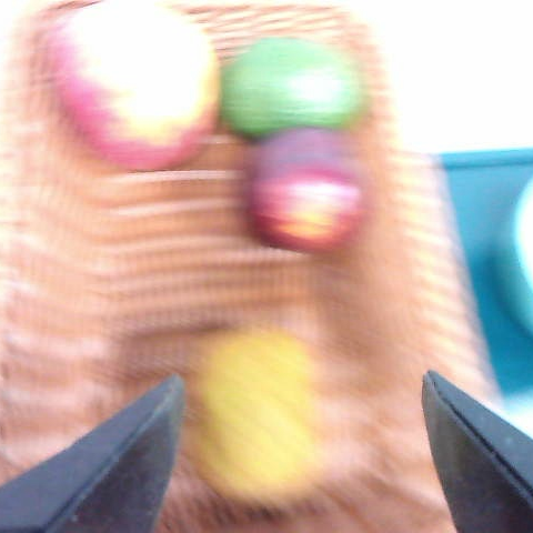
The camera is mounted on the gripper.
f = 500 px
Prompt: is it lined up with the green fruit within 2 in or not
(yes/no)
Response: no

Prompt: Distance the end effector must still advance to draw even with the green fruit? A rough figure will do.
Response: 7 in more.

